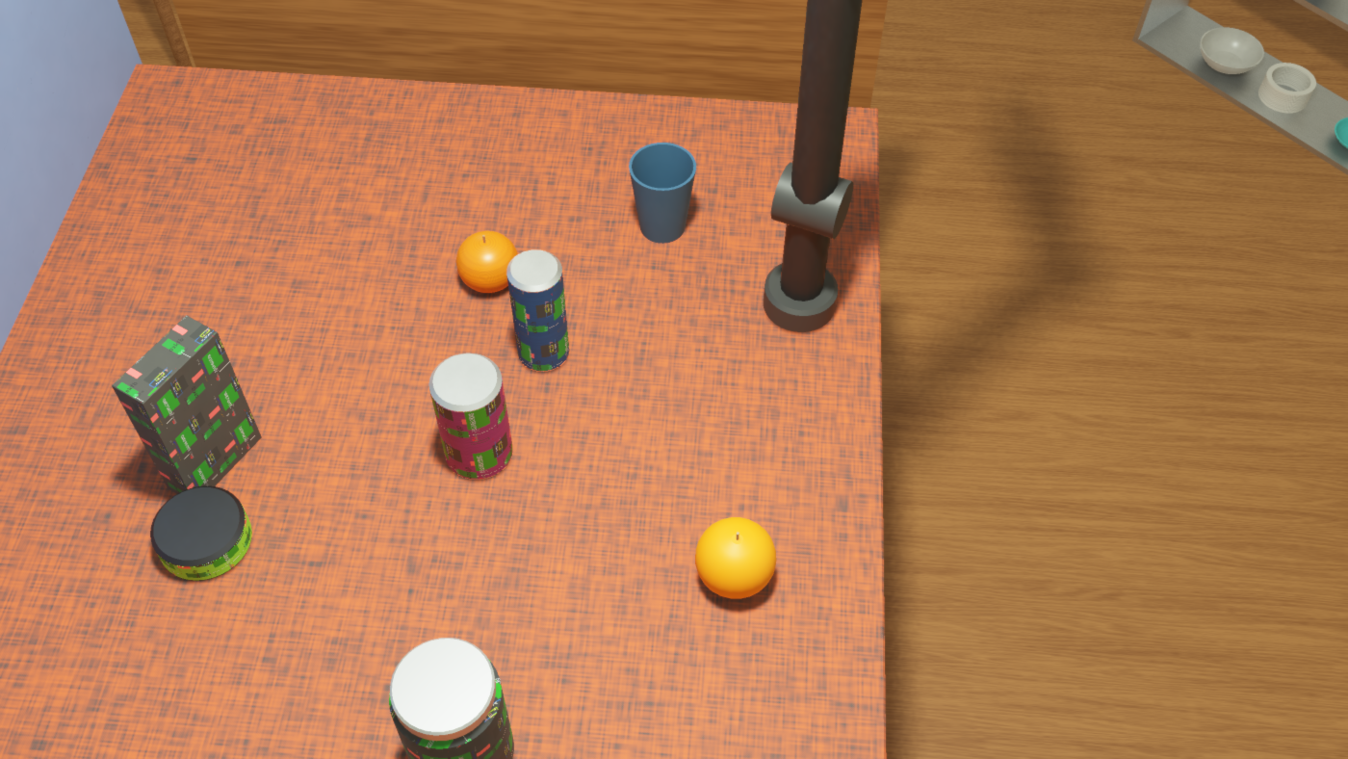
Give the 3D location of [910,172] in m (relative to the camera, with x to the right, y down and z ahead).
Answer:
(0.461, -0.403, 2.665)

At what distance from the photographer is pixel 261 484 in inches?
51.72

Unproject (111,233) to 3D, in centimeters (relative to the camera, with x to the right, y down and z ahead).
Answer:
(-62.0, -16.1, 150.5)

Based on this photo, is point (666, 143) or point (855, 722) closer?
point (855, 722)

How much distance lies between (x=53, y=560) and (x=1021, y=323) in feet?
5.578

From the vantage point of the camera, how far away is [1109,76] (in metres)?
2.836

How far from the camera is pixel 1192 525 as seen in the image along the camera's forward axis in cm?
219.7

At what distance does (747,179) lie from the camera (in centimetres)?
156.2

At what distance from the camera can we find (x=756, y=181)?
1.560 meters

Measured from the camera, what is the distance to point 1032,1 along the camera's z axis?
2.979m

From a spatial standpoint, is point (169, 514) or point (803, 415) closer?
point (169, 514)

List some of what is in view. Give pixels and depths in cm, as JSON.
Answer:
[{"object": "cup", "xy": [667, 203], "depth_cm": 144.1}]

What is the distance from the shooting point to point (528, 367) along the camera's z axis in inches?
54.85

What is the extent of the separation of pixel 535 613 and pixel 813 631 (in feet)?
0.822

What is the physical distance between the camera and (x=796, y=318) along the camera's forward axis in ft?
4.617

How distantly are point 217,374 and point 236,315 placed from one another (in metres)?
0.215

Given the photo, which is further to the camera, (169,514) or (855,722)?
(169,514)

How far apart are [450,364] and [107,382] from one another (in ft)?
1.293
